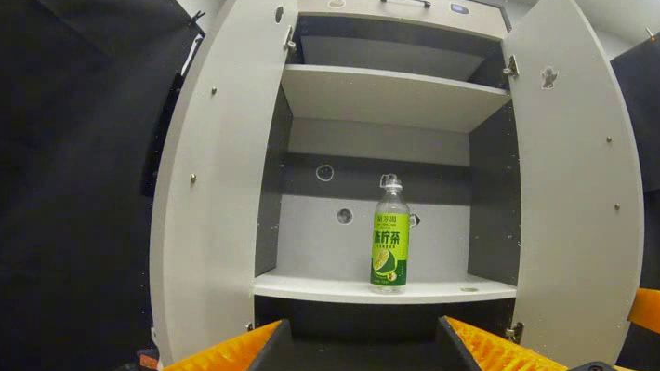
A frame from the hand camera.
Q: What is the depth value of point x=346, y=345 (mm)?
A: Maybe 587 mm.
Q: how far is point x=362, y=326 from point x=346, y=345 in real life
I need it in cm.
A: ~6.7 cm
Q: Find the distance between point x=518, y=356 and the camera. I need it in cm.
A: Its depth is about 8.4 cm.
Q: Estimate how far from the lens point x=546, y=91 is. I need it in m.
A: 0.364 m.
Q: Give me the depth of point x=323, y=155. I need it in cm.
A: Depth: 71.7 cm.
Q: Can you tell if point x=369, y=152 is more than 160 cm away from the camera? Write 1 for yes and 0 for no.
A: 0
